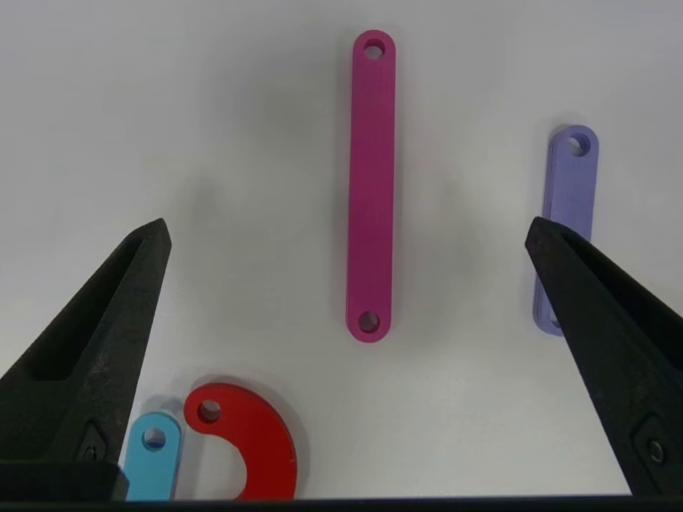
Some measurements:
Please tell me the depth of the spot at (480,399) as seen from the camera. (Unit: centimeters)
about 19.7 centimeters

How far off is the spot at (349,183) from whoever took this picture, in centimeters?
about 18.9 centimeters

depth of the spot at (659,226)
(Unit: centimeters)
about 20.5 centimeters

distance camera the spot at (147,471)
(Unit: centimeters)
about 17.8 centimeters

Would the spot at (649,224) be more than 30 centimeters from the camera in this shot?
no

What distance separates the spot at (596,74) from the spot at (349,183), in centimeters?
about 12.2 centimeters

